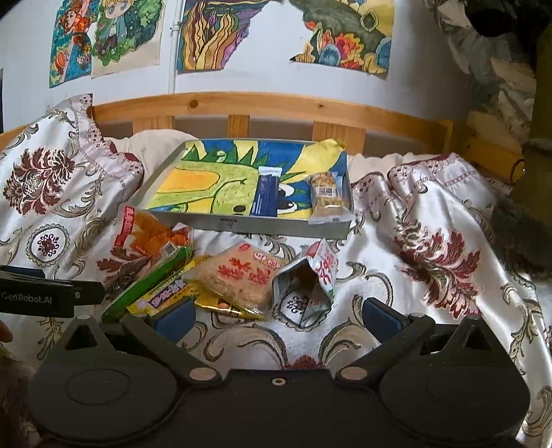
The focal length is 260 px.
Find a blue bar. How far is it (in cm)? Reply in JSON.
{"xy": [266, 195], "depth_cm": 41.8}
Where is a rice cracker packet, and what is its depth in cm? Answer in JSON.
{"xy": [242, 276], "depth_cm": 24.6}
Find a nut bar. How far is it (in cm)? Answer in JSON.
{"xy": [326, 196], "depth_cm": 34.3}
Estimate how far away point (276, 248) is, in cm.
33.5
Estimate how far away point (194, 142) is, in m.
0.541
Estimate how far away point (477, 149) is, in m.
0.425
